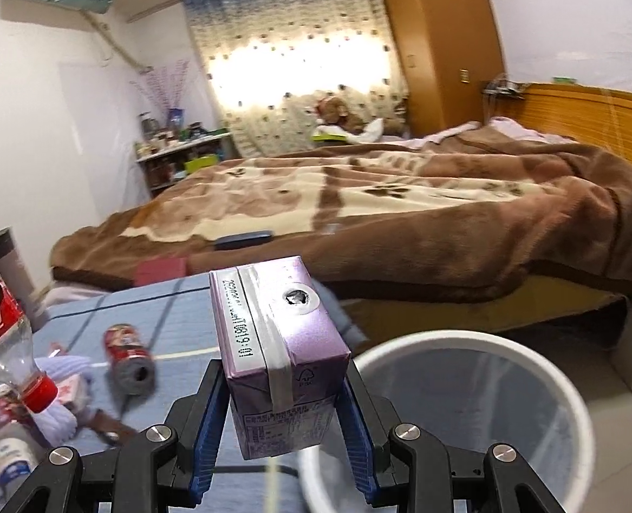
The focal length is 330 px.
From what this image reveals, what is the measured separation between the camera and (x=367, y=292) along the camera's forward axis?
64.3 centimetres

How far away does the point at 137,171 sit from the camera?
2235mm

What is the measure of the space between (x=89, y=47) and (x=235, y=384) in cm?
263.7

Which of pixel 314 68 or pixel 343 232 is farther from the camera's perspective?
pixel 314 68

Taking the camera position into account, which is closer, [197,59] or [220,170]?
[220,170]

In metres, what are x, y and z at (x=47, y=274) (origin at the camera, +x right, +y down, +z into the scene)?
(-1.299, 0.054, 1.246)

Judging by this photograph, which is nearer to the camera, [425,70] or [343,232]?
[343,232]

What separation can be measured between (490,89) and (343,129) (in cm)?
117.9

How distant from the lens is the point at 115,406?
279mm

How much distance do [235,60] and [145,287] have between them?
2.443 metres

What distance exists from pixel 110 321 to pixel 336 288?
0.411 m

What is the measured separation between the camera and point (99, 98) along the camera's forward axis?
176.4 cm

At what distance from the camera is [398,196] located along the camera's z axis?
0.901 metres

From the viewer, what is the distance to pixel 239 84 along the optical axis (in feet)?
7.853

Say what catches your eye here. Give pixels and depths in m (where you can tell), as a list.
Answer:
- purple drink carton (280,351): 0.091 m
- red can (125,356): 0.284 m
- small white bottle (9,459)
- bed (393,221): 0.694 m
- white trash bin (474,362): 0.301 m
- purple cloth (59,426): 0.212 m

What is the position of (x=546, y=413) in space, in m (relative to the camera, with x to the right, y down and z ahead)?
(0.220, 0.135, 0.230)

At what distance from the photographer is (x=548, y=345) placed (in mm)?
863

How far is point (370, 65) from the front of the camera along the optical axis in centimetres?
235.1
